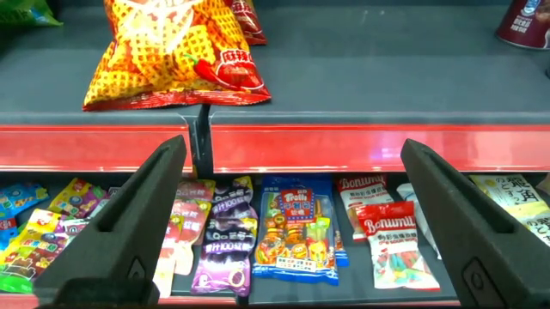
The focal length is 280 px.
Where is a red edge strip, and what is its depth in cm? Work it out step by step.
Pixel: (254, 148)
Endpoints: (380, 124), (380, 171)
Apparent span = 171 − 124 = 47 px
Physical span ≈ 3.4 cm
Distance = focal length × physical span / apparent span = 280 × 3.4 / 47 = 20.3 cm
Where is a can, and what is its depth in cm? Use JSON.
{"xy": [524, 29], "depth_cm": 27.7}
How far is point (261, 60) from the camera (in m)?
0.261
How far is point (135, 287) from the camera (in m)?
0.064
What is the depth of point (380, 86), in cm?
23.0
